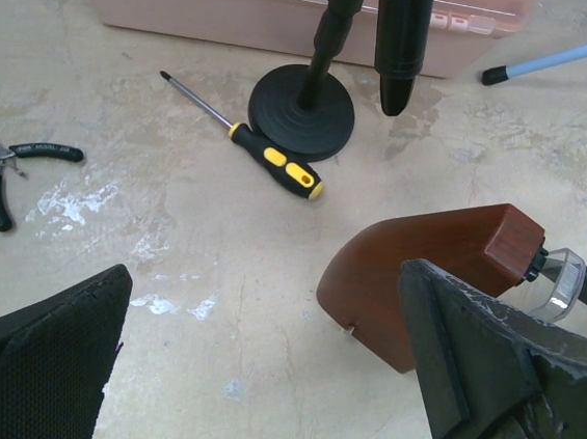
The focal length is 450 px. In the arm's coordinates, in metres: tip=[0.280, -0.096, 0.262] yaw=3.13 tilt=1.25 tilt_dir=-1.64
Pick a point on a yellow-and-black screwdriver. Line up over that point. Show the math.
Yellow-and-black screwdriver: at (289, 169)
Where the gripper would land: (231, 340)
Offset right in the image ≈ 0.042 m
Offset up in the image ≈ 0.148 m
Image right, in the arm's axes = (cos(yaw), sin(yaw)) = (cos(3.13), sin(3.13)) = (-1.000, 0.012)
Image up, in the arm's axes = (-sin(yaw), cos(yaw)) = (-0.012, -1.000)
Move = offset right · image right + offset up · image up = 0.042 · (-1.000, 0.012) + 0.148 · (-0.012, -1.000) = (-0.044, -0.147) m
New position = tip + move = (0.280, -0.096) + (-0.044, -0.147) = (0.236, -0.243) m
Distance to move = √((-0.044)² + (-0.147)²) = 0.153 m
Lined up to begin with (within 0.02 m)? 0.153 ≥ 0.02, so no
